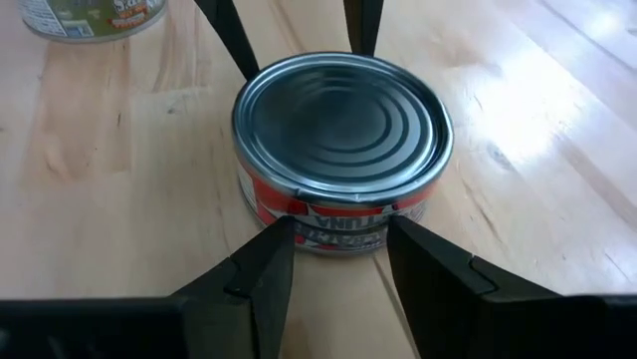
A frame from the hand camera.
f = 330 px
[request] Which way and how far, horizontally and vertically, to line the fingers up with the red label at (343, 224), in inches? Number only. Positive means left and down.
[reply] (0.1, -0.2)
